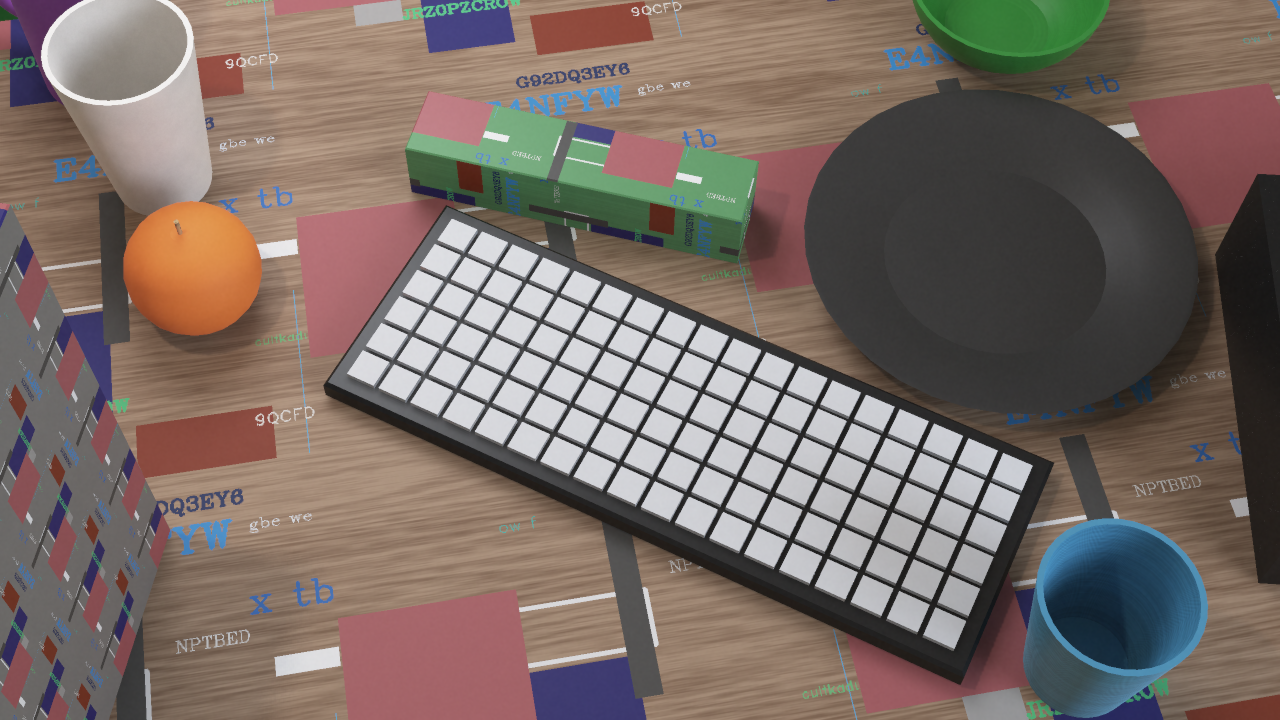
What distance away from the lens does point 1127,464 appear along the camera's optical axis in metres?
0.920

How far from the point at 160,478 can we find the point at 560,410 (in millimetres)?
208

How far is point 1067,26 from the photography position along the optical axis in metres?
1.057

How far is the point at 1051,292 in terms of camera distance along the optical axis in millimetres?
970

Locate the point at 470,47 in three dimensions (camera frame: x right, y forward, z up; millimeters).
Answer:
(-102, 1058, 187)

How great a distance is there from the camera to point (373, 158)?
101.4cm

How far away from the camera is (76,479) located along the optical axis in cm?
75.5

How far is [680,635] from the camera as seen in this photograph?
2.846 feet

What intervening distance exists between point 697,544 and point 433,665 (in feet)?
0.467

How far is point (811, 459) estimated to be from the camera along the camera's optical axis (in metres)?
0.900

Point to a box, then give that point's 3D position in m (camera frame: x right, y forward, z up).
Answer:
[582, 176], at (-0.031, 0.959, 0.100)

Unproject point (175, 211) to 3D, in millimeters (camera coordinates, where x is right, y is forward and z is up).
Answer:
(-241, 916, 77)

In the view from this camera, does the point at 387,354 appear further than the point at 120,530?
Yes

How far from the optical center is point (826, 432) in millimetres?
908

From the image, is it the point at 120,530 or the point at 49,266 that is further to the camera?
the point at 49,266

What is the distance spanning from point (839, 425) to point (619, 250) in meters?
0.166

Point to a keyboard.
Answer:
[698,439]

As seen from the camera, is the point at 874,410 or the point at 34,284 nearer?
the point at 34,284

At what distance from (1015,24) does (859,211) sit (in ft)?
0.587
